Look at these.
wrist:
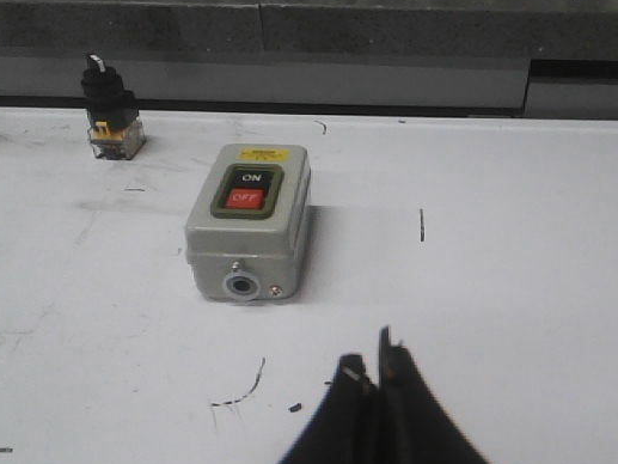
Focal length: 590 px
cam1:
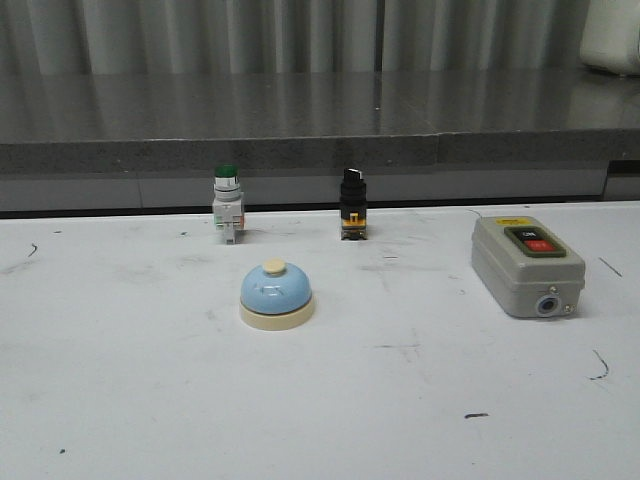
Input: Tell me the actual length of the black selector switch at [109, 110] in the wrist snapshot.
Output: That's around 7 cm.
